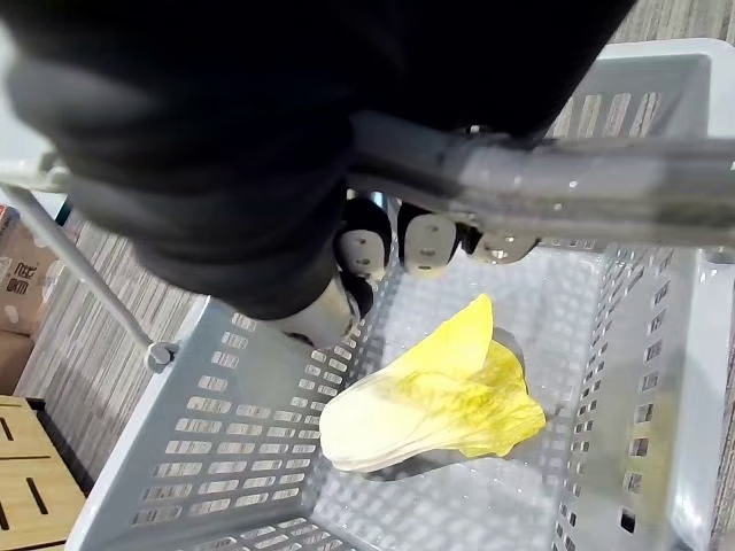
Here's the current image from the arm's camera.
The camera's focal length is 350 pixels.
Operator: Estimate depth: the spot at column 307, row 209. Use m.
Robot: Depth: 0.060 metres.
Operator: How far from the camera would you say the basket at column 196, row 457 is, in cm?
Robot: 22.4 centimetres.
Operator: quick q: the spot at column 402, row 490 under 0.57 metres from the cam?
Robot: Yes
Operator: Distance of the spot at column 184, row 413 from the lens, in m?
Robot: Close to 0.209 metres.
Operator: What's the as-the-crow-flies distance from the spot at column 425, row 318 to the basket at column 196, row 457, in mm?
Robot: That's roughly 230 millimetres.
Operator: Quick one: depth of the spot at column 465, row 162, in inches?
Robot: About 2.5 inches from the camera.
